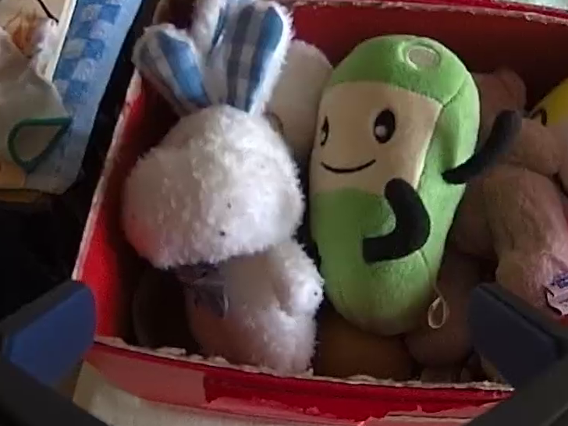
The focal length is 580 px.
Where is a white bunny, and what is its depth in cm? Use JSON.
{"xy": [214, 199], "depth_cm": 21.7}
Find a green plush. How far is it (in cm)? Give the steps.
Position in the image: (395, 153)
Endpoints: (329, 296), (449, 50)
Size in the image = sqrt((449 - 329)**2 + (296 - 50)**2) = 274 px
Real size ~ 12.2 cm
Depth = focal length * real size / size in the image = 580 * 12.2 / 274 = 25.8 cm
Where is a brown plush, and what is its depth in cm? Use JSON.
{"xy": [508, 217], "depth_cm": 24.9}
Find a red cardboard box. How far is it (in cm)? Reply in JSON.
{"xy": [543, 44], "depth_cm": 29.8}
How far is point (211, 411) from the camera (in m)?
0.300
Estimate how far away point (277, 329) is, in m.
0.230
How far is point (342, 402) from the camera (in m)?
0.194
